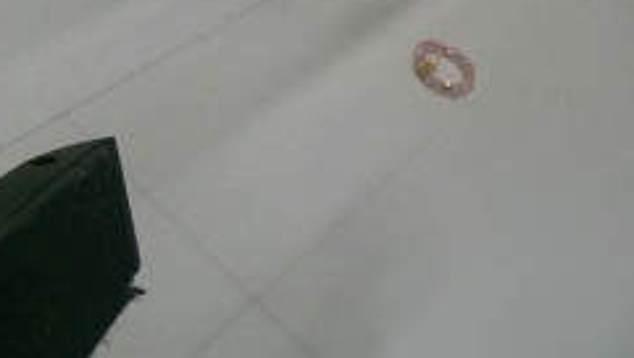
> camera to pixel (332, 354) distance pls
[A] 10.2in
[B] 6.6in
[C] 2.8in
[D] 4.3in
B
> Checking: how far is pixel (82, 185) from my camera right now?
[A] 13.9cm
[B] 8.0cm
B
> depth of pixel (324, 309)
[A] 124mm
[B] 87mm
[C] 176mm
C
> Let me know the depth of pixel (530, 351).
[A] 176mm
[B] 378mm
A
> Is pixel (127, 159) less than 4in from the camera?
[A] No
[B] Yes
A
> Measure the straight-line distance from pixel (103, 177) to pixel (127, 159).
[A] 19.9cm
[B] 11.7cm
B
